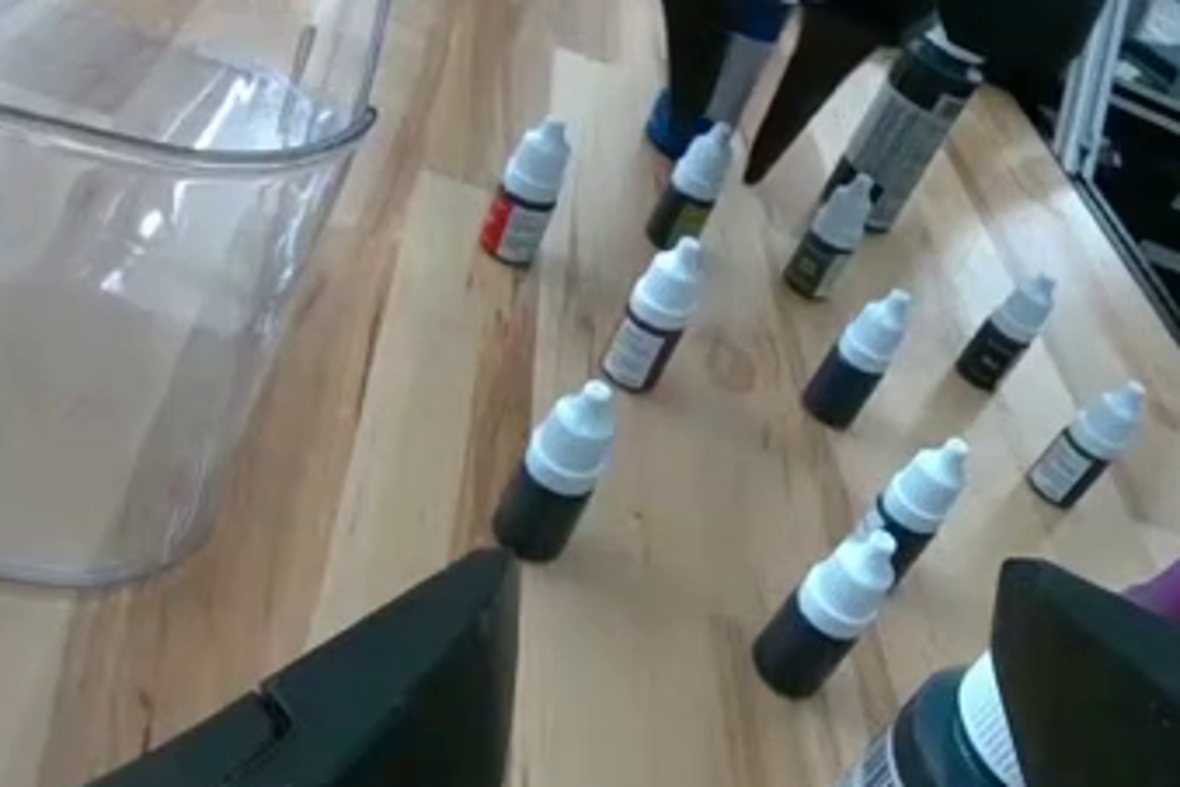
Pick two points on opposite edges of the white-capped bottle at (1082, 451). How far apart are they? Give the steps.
Physical size ≈ 4.8 cm
Endpoints: (1040, 494), (1144, 391)
Apparent size = sqrt((1144 - 1040)^2 + (494 - 391)^2) = 146 px
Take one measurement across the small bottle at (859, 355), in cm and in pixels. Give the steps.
Physical size ≈ 5.0 cm
Endpoints: (819, 420), (900, 290)
Apparent size = sqrt((900 - 819)^2 + (420 - 290)^2) = 153 px
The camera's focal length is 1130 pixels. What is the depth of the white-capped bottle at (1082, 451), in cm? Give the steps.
Distance = focal length * physical size / apparent size = 1130 * 4.8 / 146 = 37.2 cm
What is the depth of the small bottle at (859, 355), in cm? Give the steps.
Distance = focal length * physical size / apparent size = 1130 * 5.0 / 153 = 36.9 cm
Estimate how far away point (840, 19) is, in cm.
33.9
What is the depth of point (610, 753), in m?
0.237
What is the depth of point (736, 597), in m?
0.287
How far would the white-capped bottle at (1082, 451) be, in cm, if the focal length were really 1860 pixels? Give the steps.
Distance = focal length * physical size / apparent size = 1860 * 4.8 / 146 = 61.2 cm
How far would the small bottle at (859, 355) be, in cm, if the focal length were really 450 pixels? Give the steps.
Distance = focal length * physical size / apparent size = 450 * 5.0 / 153 = 14.7 cm
